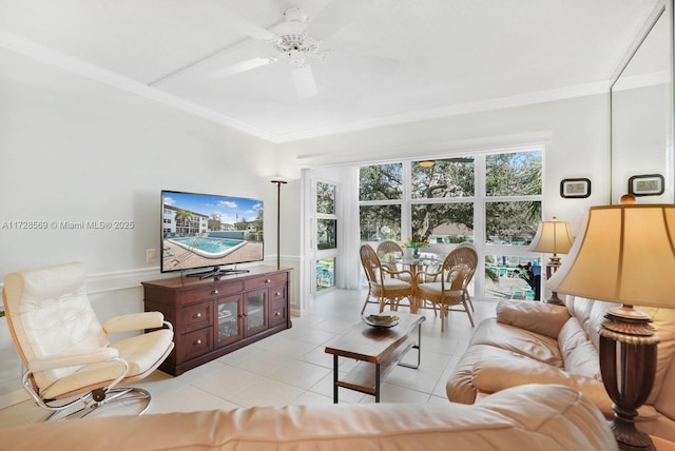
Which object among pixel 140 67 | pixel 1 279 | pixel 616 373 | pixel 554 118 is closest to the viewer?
pixel 616 373

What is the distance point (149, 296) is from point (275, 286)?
4.41 ft

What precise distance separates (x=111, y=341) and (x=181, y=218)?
124 cm

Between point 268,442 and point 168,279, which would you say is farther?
point 168,279

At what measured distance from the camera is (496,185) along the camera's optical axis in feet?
17.0

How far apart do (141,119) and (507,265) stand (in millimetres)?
5323

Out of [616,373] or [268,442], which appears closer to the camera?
[268,442]

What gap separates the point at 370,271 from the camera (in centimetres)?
452

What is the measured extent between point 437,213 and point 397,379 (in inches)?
142

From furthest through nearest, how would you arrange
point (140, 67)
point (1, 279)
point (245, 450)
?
point (140, 67) > point (1, 279) > point (245, 450)

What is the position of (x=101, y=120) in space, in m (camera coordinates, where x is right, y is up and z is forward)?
(-2.06, 0.92, 2.77)

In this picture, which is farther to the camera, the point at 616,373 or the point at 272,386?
the point at 272,386

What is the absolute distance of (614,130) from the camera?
9.43 feet

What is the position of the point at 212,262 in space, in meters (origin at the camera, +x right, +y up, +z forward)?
(-1.33, -0.40, 3.38)

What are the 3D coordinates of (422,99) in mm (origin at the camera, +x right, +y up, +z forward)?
(916, 1360, 3422)

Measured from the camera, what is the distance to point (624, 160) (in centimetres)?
269

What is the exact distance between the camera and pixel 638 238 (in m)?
1.01

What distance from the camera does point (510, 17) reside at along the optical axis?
6.77 feet

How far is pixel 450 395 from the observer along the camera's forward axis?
1.69 meters

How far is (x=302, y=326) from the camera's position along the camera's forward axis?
4.09 metres

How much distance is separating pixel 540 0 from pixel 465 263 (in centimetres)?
291

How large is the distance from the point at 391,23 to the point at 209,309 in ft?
9.30

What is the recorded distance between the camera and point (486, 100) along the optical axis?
134 inches
